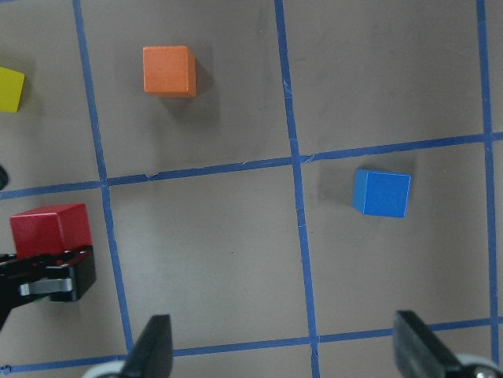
Query: Check the distance from my fingertips to the orange block at <168, 64>. Measure in cm. Return JSON.
Result: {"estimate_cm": 32.3}
Query: Check the distance from my fingertips to the red block at <53, 230>. Measure in cm. Return JSON.
Result: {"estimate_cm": 25.8}
